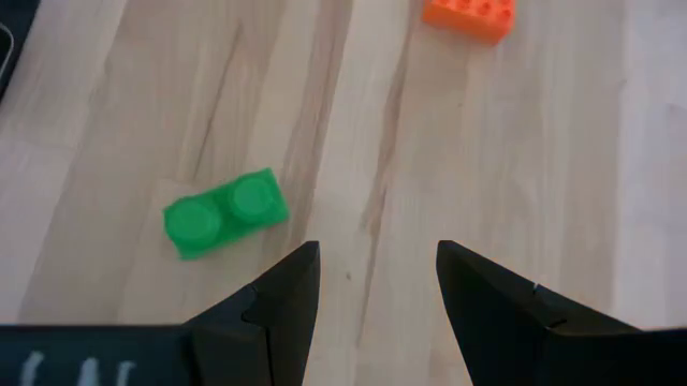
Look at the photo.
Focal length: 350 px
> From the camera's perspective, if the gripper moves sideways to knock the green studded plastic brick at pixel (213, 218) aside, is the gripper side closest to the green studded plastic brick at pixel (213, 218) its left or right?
Left.
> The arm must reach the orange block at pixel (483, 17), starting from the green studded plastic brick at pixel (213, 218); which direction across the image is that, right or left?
Right.
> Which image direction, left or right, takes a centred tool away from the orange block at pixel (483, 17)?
Left.
